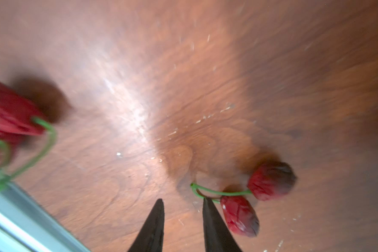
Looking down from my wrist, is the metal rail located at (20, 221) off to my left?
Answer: yep
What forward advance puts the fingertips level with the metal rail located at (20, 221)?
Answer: about 2.2 cm
